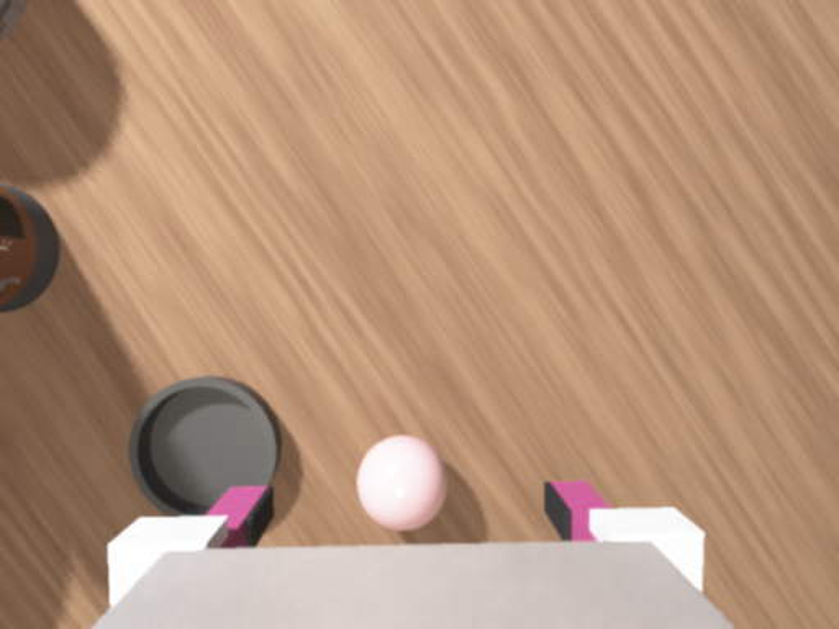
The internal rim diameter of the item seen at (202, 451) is 0.060 m.
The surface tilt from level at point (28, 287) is 89 degrees.
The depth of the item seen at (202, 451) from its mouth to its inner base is 0.010 m.
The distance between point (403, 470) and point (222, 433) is 0.094 m.
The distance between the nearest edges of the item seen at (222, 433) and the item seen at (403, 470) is 0.039 m.
